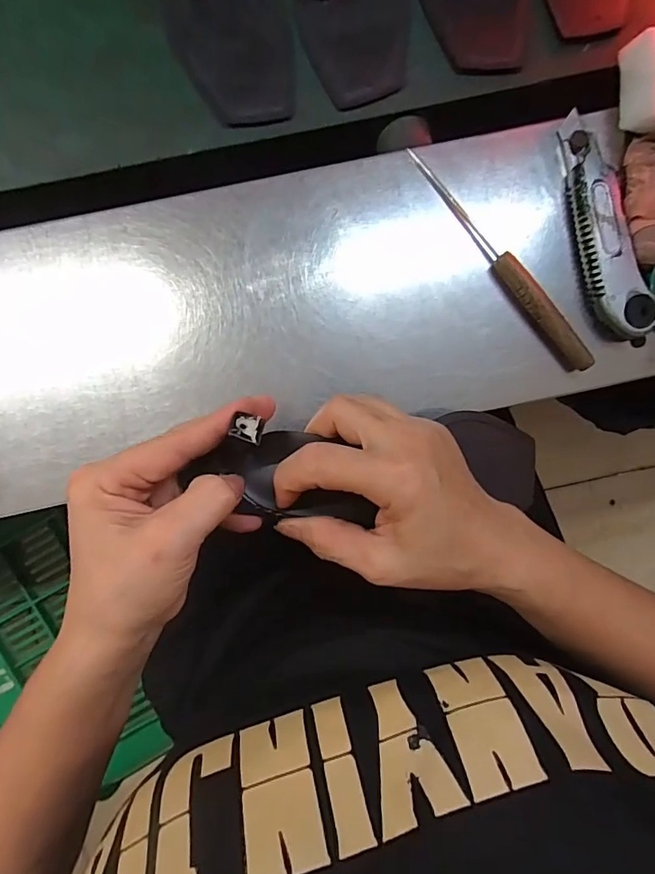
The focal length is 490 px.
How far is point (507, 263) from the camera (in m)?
0.343
